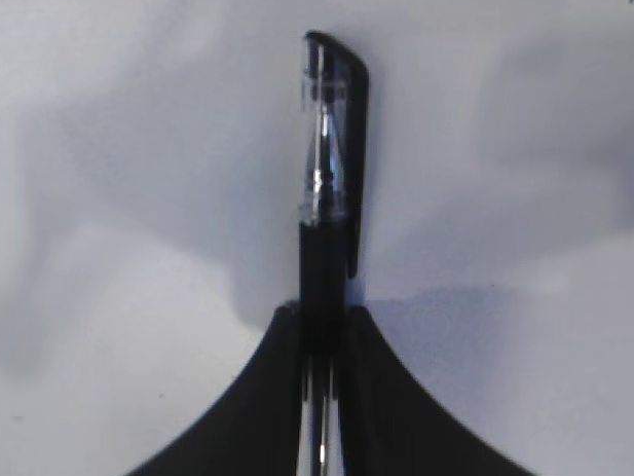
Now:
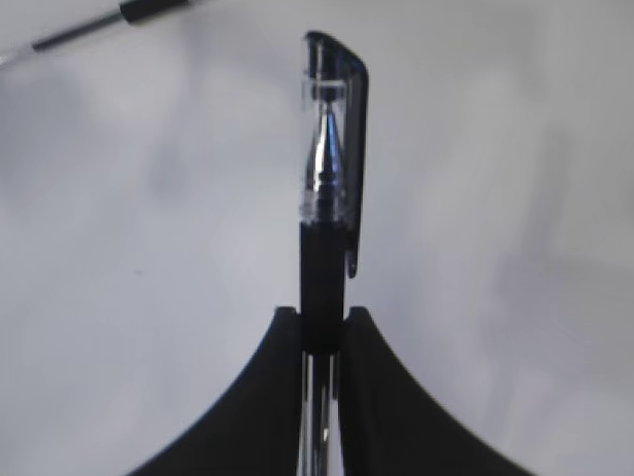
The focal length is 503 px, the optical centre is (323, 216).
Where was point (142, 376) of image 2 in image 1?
out of view
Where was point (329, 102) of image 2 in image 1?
moved
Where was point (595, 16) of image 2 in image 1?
out of view
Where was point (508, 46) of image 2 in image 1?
out of view
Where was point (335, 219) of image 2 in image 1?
moved
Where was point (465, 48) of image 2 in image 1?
out of view
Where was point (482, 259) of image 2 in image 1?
out of view
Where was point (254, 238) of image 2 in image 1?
hidden
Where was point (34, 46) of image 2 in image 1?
out of view
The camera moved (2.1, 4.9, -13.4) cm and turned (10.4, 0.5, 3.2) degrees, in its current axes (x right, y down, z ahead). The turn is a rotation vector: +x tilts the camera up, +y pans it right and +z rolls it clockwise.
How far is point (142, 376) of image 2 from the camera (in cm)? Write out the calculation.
In image 1: out of view, so can't triangulate
Estimated depth ≈ 26.1 cm
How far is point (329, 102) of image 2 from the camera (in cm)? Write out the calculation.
In image 1: it moved, so can't triangulate
Estimated depth ≈ 10.2 cm
